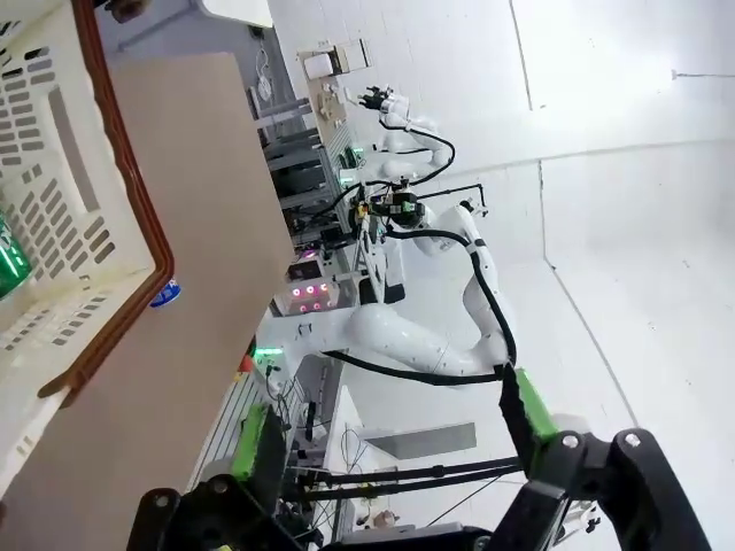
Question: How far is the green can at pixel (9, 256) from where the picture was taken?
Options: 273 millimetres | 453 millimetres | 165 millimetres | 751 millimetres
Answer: 273 millimetres

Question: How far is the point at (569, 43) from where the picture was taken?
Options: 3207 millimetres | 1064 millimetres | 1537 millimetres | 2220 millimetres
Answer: 3207 millimetres

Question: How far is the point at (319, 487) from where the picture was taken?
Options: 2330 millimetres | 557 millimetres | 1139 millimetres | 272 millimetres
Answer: 1139 millimetres

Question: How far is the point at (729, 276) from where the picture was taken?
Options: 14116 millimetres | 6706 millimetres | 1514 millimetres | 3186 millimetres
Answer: 3186 millimetres

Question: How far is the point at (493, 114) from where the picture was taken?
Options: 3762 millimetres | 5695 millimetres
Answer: 3762 millimetres

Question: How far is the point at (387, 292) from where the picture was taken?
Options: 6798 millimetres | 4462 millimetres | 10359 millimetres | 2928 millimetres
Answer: 2928 millimetres

